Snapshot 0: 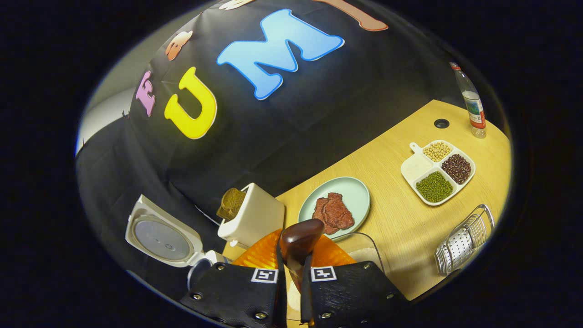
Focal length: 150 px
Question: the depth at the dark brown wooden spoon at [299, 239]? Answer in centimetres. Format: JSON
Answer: {"answer_cm": 8.4}

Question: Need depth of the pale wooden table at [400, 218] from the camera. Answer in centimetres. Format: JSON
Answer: {"answer_cm": 20.8}

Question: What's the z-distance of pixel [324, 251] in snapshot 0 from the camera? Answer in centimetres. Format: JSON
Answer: {"answer_cm": 9.4}

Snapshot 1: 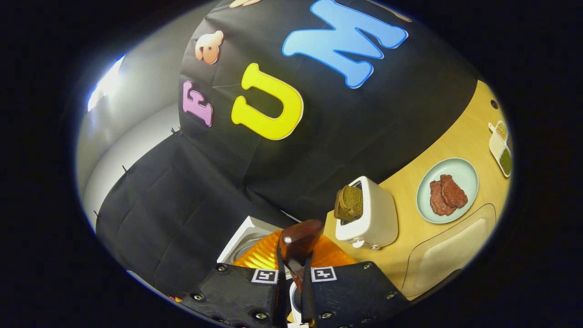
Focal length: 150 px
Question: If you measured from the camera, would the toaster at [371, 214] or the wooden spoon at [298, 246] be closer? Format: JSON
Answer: {"answer": "wooden spoon"}

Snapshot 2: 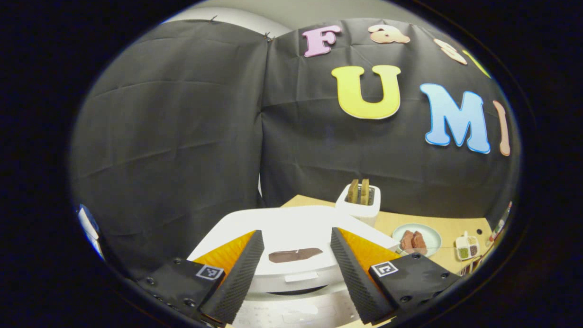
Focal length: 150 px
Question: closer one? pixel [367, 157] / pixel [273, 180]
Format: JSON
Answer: {"answer": "pixel [367, 157]"}

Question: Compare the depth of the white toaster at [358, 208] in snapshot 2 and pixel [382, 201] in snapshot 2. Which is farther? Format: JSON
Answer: {"answer": "pixel [382, 201] in snapshot 2"}

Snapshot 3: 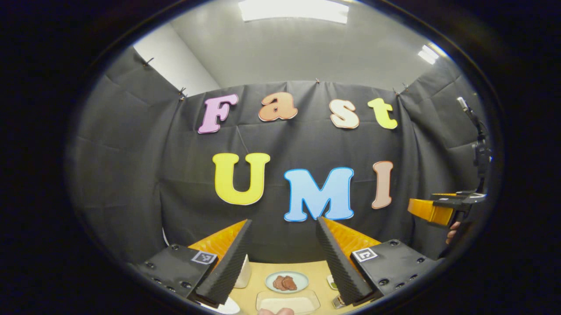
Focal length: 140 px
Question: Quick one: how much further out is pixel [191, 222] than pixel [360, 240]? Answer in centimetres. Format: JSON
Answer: {"answer_cm": 58.8}

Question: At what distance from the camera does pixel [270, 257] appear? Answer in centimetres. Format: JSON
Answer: {"answer_cm": 63.8}

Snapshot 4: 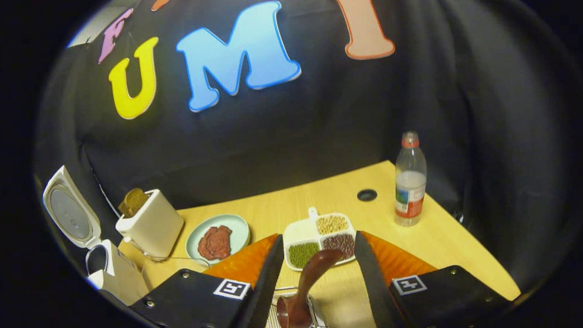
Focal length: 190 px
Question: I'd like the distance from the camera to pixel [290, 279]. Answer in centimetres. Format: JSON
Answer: {"answer_cm": 30.4}

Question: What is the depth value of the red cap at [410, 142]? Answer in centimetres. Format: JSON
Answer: {"answer_cm": 25.0}

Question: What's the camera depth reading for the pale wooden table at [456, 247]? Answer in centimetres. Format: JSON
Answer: {"answer_cm": 22.0}

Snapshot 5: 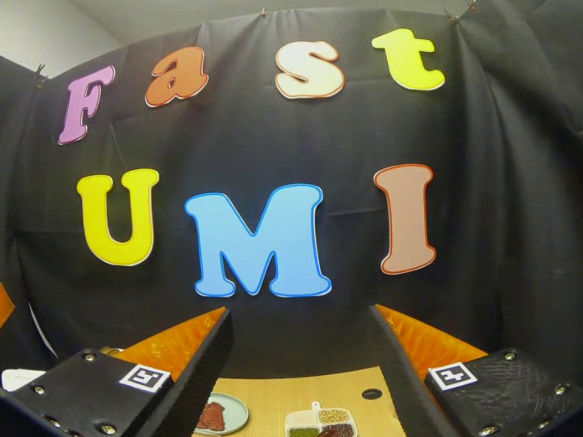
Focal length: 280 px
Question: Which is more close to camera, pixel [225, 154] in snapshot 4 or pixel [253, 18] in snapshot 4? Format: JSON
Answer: {"answer": "pixel [253, 18] in snapshot 4"}

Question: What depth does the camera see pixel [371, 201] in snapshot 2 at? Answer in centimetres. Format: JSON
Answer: {"answer_cm": 42.8}

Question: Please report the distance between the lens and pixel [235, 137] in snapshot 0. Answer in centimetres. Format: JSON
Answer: {"answer_cm": 47.6}

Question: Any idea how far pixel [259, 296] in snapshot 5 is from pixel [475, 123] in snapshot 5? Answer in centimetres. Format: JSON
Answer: {"answer_cm": 77.9}

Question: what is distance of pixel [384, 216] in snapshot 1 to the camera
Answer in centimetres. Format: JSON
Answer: {"answer_cm": 31.5}

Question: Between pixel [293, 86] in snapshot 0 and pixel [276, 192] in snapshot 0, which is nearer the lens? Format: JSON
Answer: {"answer": "pixel [293, 86] in snapshot 0"}

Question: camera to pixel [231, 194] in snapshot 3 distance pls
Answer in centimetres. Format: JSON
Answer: {"answer_cm": 70.8}

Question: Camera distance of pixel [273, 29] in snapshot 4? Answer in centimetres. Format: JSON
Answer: {"answer_cm": 35.7}

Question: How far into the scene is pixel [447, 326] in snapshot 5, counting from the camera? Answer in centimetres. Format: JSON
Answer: {"answer_cm": 60.5}

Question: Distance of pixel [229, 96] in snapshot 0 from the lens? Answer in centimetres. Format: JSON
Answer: {"answer_cm": 38.8}

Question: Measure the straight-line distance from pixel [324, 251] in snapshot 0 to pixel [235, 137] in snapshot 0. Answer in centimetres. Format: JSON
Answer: {"answer_cm": 48.3}

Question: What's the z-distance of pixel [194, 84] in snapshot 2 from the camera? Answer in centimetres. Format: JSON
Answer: {"answer_cm": 55.6}

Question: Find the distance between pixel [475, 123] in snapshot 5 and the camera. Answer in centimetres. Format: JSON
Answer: {"answer_cm": 56.7}

